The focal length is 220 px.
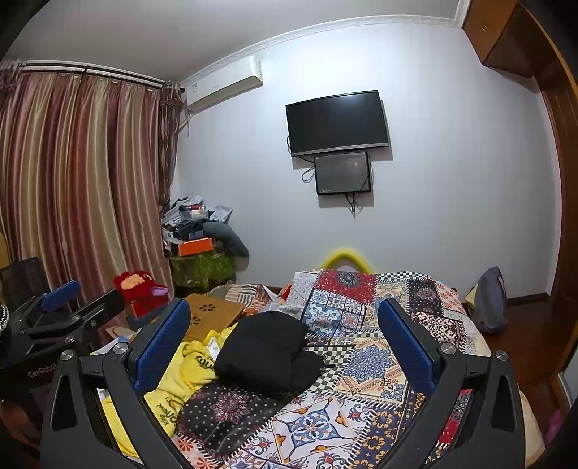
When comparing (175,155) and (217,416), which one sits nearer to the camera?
(217,416)

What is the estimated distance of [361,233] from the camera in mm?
1563

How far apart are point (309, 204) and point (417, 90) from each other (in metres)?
1.27

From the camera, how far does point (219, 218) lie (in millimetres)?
1898

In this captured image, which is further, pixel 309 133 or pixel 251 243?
pixel 251 243

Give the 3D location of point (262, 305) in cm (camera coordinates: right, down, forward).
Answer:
(-11.3, 37.2, 118.9)

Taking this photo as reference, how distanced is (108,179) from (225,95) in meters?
1.29

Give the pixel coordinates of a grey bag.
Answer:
(490,301)

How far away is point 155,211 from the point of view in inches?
68.68

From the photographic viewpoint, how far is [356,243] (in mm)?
1593

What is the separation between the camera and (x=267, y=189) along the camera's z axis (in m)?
1.80

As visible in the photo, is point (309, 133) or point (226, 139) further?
point (226, 139)

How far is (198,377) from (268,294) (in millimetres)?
762

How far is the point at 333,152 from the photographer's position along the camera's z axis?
1480 mm

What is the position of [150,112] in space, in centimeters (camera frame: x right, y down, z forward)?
(-132.9, -126.2, 166.8)

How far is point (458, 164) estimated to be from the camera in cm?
114.7

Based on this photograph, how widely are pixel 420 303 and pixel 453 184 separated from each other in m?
1.08

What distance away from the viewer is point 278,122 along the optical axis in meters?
1.63

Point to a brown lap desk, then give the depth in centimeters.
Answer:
(213, 314), 94.1 centimeters
